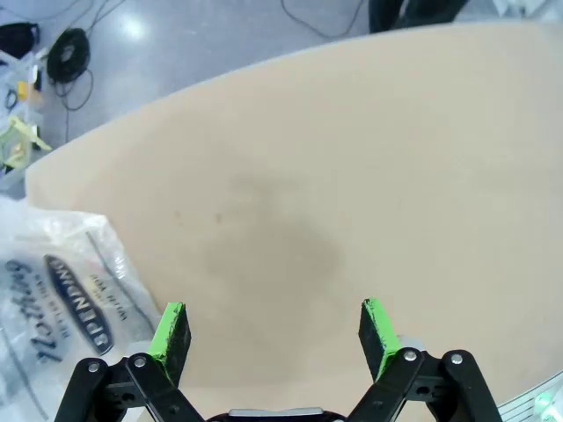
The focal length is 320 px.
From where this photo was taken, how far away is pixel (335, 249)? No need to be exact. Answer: about 38 cm
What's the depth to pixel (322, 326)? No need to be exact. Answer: about 39 cm
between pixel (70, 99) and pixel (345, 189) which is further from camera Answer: pixel (70, 99)
